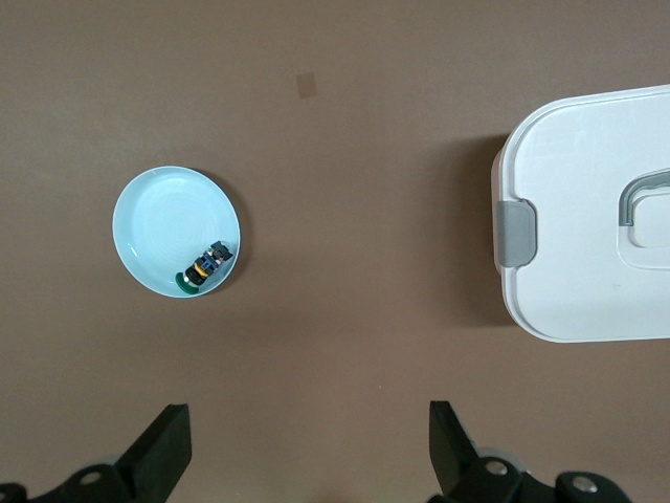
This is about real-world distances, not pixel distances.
[INFO] the spot at pixel (x=439, y=368) distance from the spot at pixel (x=490, y=42): 17.2 inches.
[INFO] camera range to the spot at pixel (x=623, y=260): 15.1 inches.
[INFO] d(the spot at pixel (x=163, y=400), the spot at pixel (x=61, y=364)): 6.9 inches.
[INFO] the spot at pixel (x=61, y=364) camera depth: 25.2 inches.
[INFO] nearer of the spot at pixel (x=490, y=42) and the spot at pixel (x=344, y=425): The spot at pixel (x=490, y=42).
